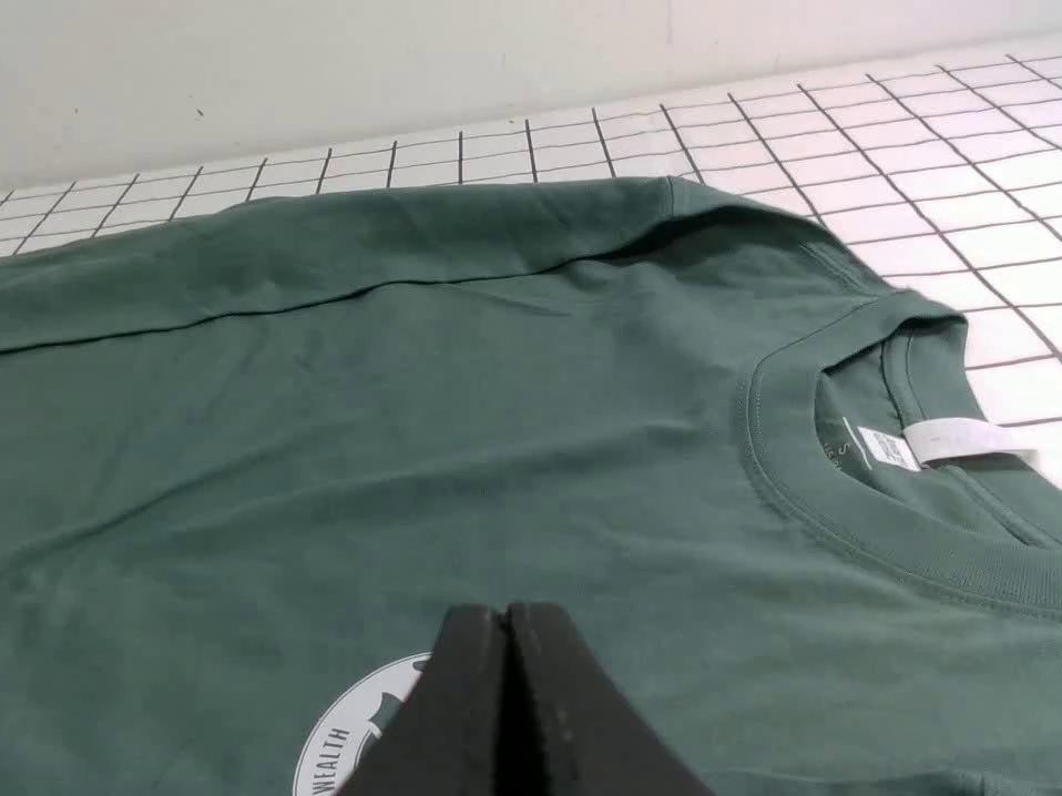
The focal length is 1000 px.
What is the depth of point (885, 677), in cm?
28.0
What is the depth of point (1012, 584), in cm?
30.0
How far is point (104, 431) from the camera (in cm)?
45.0
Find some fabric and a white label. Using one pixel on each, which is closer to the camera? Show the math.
Fabric: at (154, 458), depth ≈ 42.8 cm
White label: at (942, 439), depth ≈ 36.1 cm
Comparison: 36.1 < 42.8
Answer: white label
